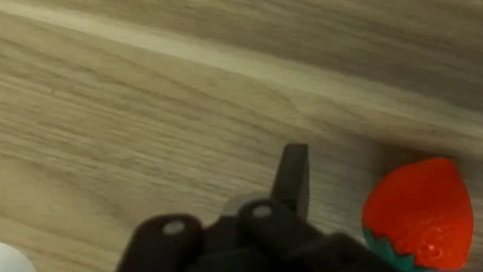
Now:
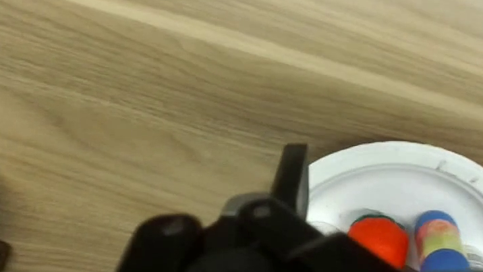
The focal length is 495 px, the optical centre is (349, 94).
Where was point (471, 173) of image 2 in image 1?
out of view
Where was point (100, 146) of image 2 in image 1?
hidden
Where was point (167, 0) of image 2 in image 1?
[271, 37]
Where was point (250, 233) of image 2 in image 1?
on the gripper
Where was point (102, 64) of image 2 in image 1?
[174, 134]
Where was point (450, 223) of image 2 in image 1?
out of view
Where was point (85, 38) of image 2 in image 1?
[145, 96]
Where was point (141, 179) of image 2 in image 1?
out of view
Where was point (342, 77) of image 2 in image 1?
out of view
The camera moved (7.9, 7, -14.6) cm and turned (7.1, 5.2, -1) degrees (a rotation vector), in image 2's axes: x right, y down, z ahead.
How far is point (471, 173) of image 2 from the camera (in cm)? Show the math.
In image 1: out of view, so can't triangulate
Estimated depth ≈ 36.4 cm
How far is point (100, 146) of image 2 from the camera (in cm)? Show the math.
In image 1: hidden, so can't triangulate
Estimated depth ≈ 39.1 cm
